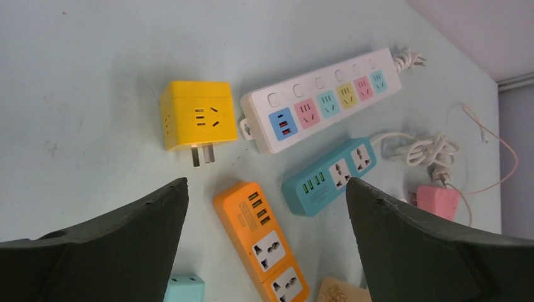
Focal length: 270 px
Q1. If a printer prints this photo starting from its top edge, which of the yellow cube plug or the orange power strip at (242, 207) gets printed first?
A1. the yellow cube plug

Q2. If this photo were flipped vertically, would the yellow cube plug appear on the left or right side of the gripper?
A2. left

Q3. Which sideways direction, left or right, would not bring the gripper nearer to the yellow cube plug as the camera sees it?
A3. right

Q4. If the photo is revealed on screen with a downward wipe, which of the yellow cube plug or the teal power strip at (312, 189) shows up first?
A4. the yellow cube plug

